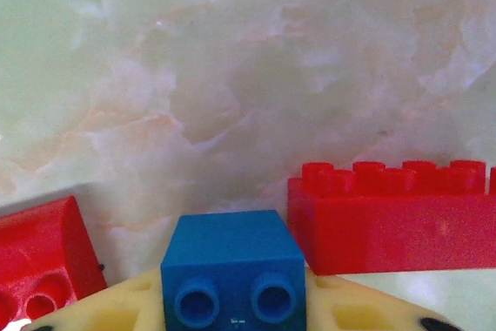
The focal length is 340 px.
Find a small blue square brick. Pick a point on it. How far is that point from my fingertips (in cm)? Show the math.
Where the fingertips would meet: at (235, 284), depth ≈ 9.3 cm
Small blue square brick: at (232, 271), depth ≈ 7.2 cm
Forward = object depth - fingertip depth = 7.2 - 9.3 = -2.1 cm
Right of the fingertips ≈ -0.1 cm
Down from the fingertips ≈ -1.1 cm
Straight-line distance = √(forward² + right² + down²) = √((-2.1)² + (-0.1)² + (-1.1)²) = 2.4 cm
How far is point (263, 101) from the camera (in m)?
0.11
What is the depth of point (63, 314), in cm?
6.8
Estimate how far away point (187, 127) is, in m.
0.11
